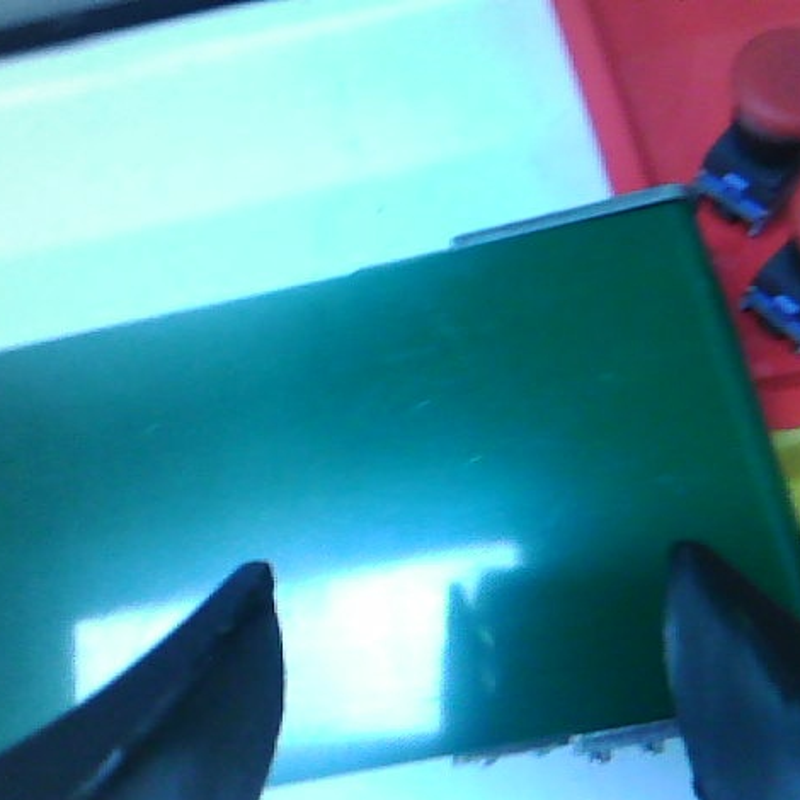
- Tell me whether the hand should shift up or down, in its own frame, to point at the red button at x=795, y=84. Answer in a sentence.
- For pointing at the red button at x=795, y=84, the required vertical shift in the tool frame is up.
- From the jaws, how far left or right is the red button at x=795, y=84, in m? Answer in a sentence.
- Taken left-right from the claw, the red button at x=795, y=84 is located 0.099 m right.
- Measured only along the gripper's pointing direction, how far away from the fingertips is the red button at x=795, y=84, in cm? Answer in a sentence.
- To be level with the red button at x=795, y=84, the gripper must still advance 18.2 cm.
